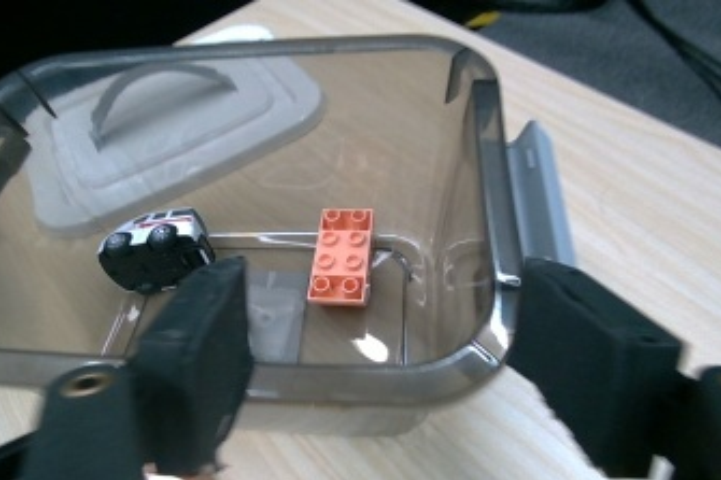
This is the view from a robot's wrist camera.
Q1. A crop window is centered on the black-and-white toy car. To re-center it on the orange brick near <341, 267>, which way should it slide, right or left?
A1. Right

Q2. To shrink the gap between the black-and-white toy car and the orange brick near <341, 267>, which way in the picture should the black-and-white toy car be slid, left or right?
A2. Right

